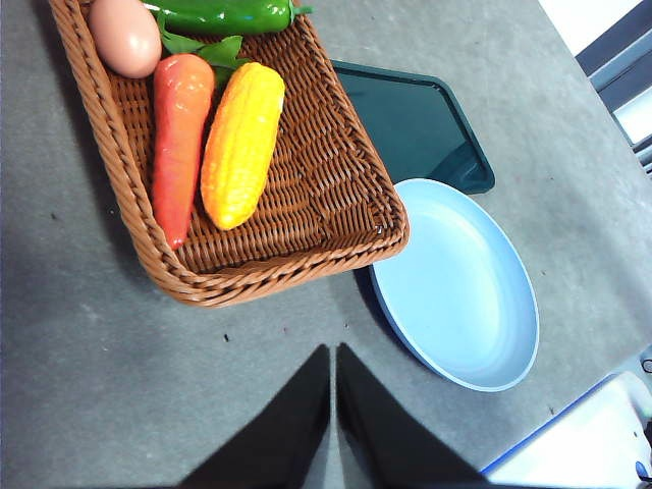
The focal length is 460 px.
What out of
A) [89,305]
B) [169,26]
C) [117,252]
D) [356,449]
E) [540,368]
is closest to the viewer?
[356,449]

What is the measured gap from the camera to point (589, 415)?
0.466 m

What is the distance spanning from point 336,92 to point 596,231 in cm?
49.3

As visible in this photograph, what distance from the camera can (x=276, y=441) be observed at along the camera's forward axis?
0.251 ft

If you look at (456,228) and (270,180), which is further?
(456,228)

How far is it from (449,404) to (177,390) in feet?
0.717

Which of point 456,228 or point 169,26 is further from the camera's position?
point 456,228

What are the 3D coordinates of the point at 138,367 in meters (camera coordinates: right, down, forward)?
(-0.111, 0.070, 0.265)

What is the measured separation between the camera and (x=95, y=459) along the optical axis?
23.5 cm

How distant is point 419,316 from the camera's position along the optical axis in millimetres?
400

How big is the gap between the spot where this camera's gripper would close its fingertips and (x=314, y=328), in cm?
21.9

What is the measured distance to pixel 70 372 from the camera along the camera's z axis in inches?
9.71

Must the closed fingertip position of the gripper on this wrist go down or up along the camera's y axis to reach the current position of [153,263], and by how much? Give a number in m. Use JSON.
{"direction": "up", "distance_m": 0.021}

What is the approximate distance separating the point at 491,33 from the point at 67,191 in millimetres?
738

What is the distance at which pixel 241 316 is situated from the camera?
0.313 metres

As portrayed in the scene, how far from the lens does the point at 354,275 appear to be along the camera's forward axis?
383 millimetres

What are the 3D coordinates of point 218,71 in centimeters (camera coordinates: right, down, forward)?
(-8.7, -13.2, 35.2)

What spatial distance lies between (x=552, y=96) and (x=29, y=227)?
0.821 m

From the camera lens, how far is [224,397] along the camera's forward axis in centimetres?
28.4

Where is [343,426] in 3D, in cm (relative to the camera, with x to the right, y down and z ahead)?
(0.2, 4.2, 10.6)

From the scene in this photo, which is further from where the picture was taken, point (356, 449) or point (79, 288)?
point (79, 288)

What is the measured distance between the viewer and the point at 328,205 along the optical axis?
373 millimetres

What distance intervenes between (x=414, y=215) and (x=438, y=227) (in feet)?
0.111

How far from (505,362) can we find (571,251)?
0.260m

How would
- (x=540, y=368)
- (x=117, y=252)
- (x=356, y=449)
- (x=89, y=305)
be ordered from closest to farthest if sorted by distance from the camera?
(x=356, y=449) < (x=89, y=305) < (x=117, y=252) < (x=540, y=368)

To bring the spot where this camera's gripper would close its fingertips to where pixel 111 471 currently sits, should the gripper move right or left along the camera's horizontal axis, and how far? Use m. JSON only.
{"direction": "left", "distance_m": 0.114}

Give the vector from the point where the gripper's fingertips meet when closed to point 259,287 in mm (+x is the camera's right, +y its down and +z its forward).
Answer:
(-42, -6, 133)
